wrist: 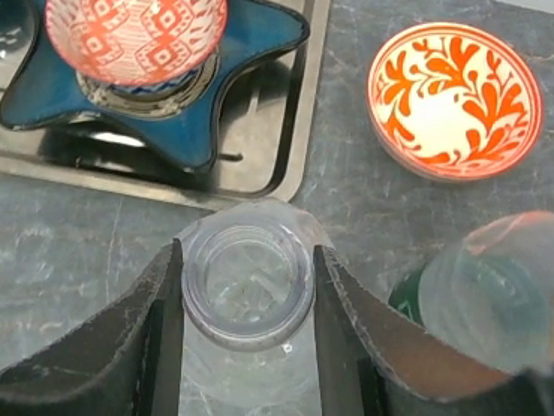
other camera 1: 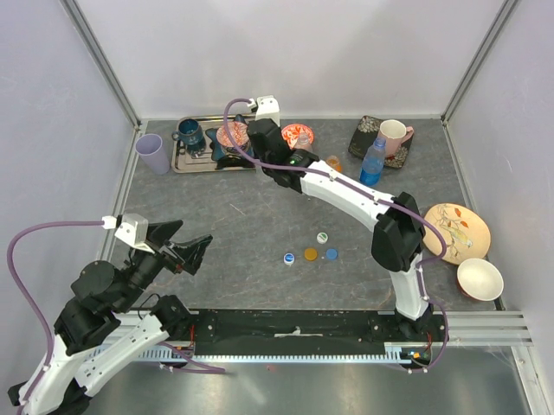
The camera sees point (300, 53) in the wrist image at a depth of 17.4 inches.
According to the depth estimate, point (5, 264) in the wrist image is 15.0 inches from the camera.
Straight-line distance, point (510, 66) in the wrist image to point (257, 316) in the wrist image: 12.5 inches.
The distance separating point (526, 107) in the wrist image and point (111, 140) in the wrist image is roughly 11.2 inches.
